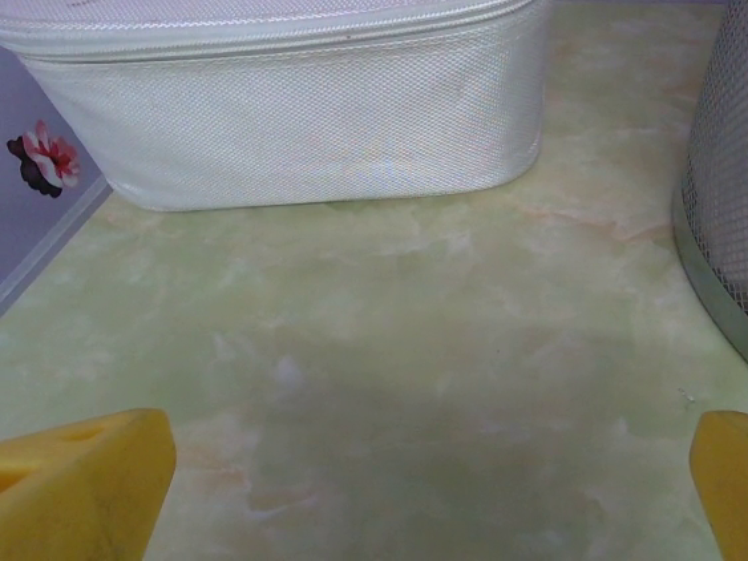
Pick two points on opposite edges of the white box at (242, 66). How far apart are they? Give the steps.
True size ≈ 20.7 cm
Edge pixels: (25, 66), (545, 66)
Apparent size = 545 − 25 = 520 px
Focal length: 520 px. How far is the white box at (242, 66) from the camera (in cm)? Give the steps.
Distance = focal length × true size / apparent size = 520 × 20.7 / 520 = 20.7 cm
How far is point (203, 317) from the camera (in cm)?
20.9
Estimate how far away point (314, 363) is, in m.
0.191
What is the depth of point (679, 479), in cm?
15.5
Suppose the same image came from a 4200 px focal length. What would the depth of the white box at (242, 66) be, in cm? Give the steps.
Distance = focal length × true size / apparent size = 4200 × 20.7 / 520 = 167.2 cm
